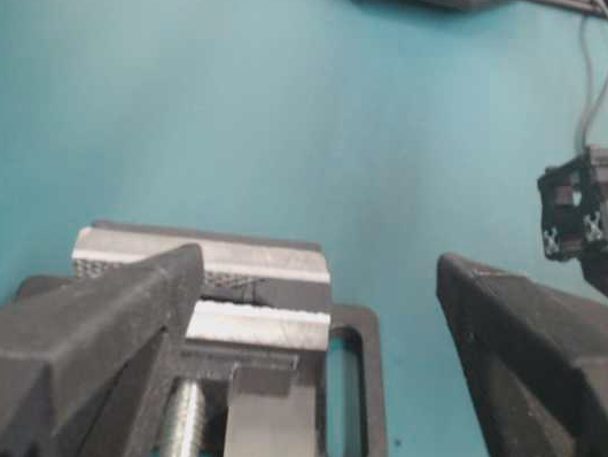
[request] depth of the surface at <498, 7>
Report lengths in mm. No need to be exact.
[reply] Approximately 569mm.
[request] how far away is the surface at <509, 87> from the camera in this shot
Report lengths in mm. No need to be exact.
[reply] It's about 495mm away.
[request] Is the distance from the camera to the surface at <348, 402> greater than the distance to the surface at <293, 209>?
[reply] no
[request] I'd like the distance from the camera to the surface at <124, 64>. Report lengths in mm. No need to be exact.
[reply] It's 442mm away.
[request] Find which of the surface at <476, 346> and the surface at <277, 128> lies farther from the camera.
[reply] the surface at <277, 128>
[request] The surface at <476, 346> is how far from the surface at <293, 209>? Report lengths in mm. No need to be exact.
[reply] ~247mm
